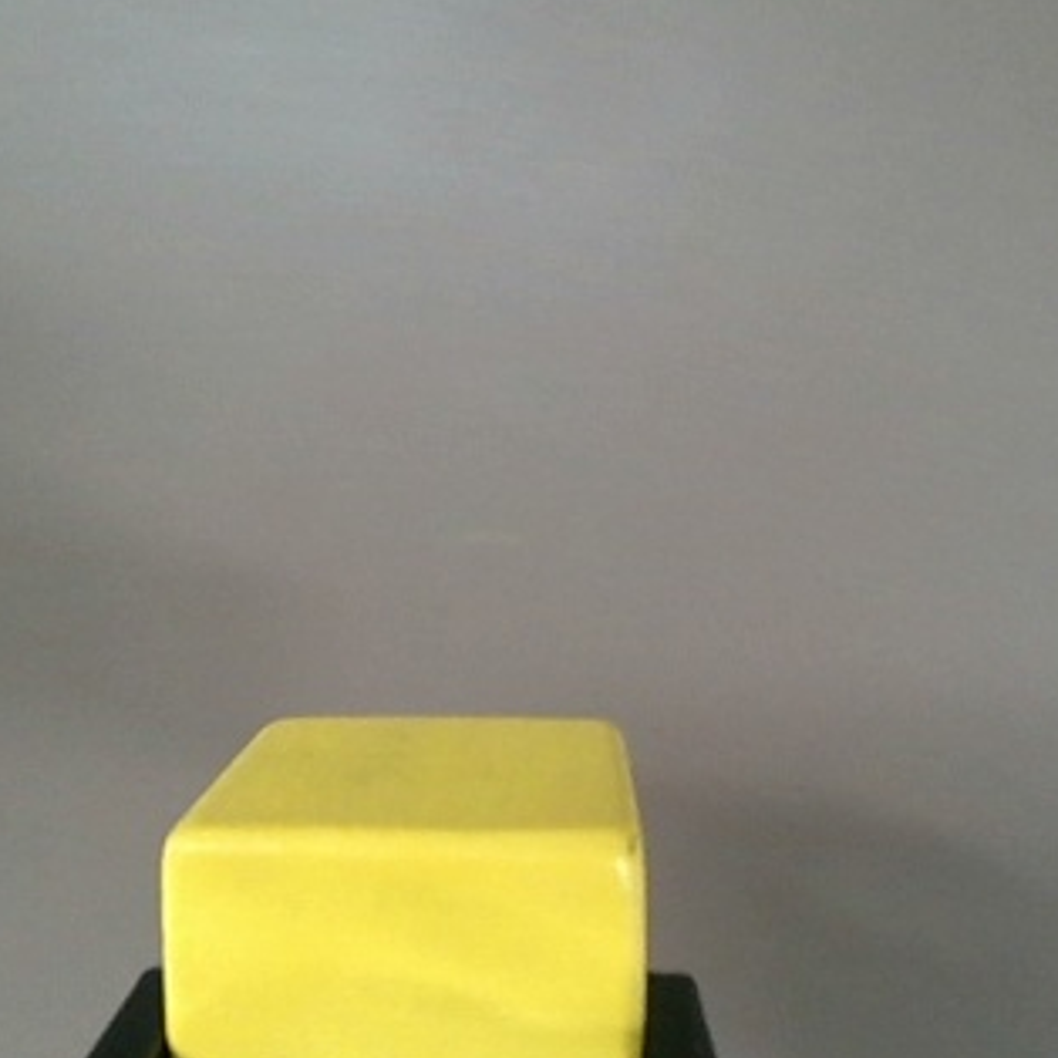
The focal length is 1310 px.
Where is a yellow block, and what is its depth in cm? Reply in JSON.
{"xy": [402, 894], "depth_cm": 13.1}
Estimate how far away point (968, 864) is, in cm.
30.2
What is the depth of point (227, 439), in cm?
31.7
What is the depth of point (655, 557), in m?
0.304
